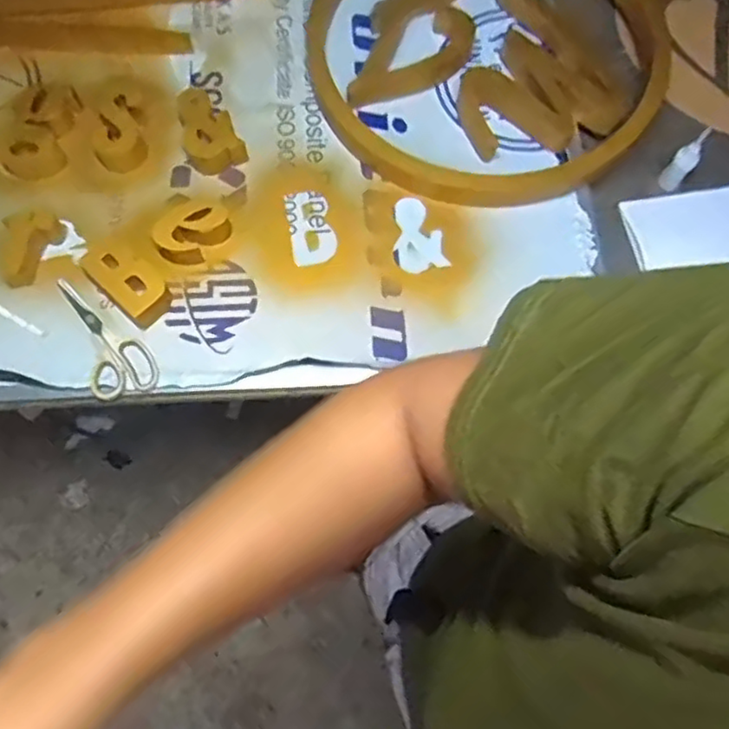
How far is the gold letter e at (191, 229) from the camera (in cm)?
85.5
